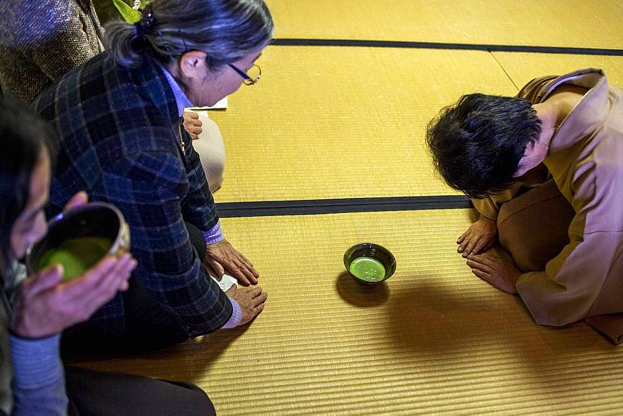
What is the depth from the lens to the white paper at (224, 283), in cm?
180.3
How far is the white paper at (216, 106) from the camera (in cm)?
240.2
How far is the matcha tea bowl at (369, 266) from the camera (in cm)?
182.7
